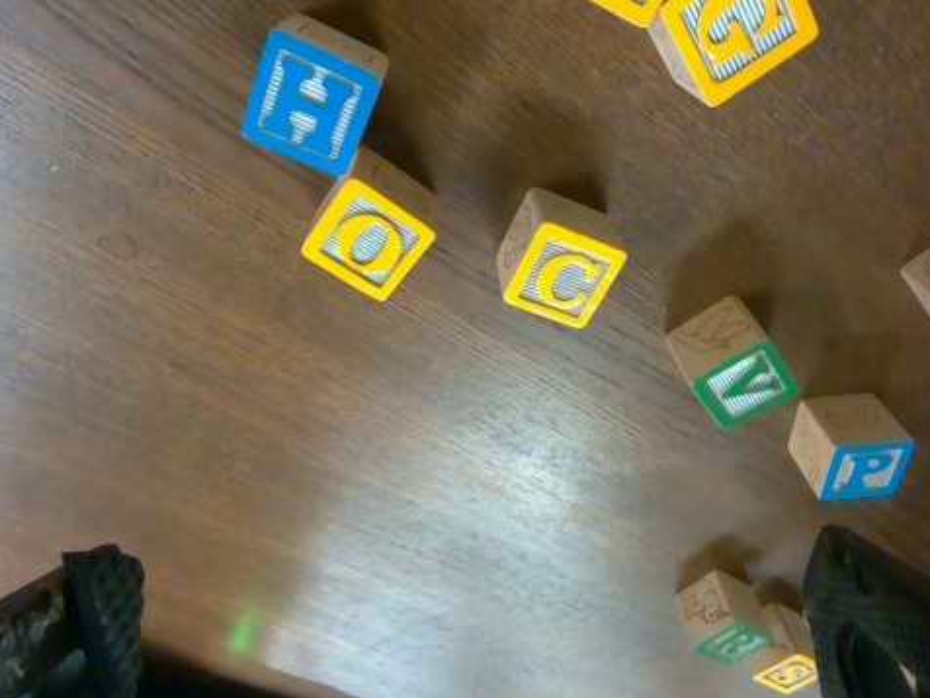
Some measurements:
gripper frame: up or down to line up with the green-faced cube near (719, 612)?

down

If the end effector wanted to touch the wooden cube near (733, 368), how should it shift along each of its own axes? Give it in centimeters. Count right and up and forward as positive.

(+9.6, -2.9, +12.3)

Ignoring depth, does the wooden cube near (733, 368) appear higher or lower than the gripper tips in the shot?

Higher

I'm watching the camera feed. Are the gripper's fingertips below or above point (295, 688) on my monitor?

Above

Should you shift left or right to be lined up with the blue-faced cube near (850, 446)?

right

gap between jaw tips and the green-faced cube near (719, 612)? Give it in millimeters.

279

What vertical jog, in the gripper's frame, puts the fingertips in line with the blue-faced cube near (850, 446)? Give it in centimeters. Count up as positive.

-6.6

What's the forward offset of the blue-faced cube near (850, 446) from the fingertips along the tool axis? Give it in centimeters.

13.1

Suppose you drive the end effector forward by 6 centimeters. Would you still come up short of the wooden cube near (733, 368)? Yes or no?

Yes

